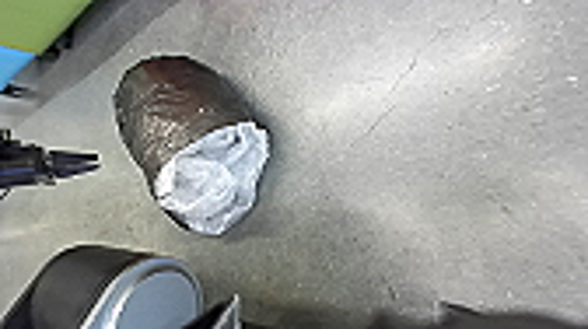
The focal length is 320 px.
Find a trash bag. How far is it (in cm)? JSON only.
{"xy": [194, 138], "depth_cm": 53.9}
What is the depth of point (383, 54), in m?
0.559
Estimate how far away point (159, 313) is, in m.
0.329
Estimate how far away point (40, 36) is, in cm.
107.9
